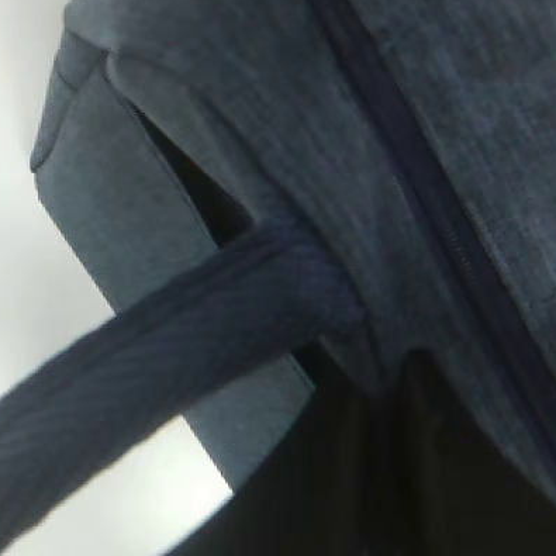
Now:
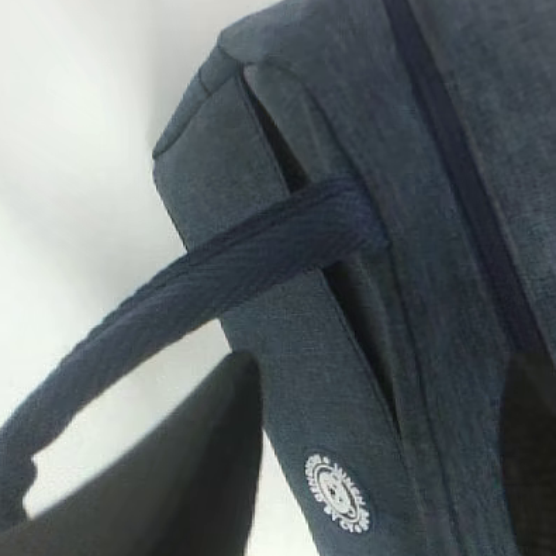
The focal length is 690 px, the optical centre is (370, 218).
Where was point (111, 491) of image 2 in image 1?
on the gripper
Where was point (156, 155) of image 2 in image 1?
[35, 167]
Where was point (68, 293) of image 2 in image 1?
out of view
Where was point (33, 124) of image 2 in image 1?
out of view
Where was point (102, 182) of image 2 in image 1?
out of view
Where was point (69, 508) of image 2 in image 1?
on the gripper
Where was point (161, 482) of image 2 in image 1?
on the gripper
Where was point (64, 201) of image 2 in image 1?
out of view
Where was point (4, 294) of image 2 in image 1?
out of view
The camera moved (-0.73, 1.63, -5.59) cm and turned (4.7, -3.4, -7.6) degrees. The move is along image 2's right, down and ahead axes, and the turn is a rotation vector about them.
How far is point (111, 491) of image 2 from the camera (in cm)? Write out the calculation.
Match in image 1: it moves with the camera, so can't triangulate
Estimated depth ≈ 7.6 cm
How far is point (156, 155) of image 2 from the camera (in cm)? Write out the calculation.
Match in image 1: (35, 167)
Lens distortion: small
Without the rotation = (35, 167) rotated by (-4.7, 3.4, 7.6) degrees = (91, 184)
Disparity in x = 91 − 156 = -65 px
Pixels from centre = 91 − 370 = -279 px
Depth = (focal length × move right − pixels from centre × move ahead) / disparity = (690 × (-0.73) − (-279) × (-5.59)) / (-65) = (-503.7 − 1559.61) / (-65) = -2063.31 / (-65) = 31.7 cm
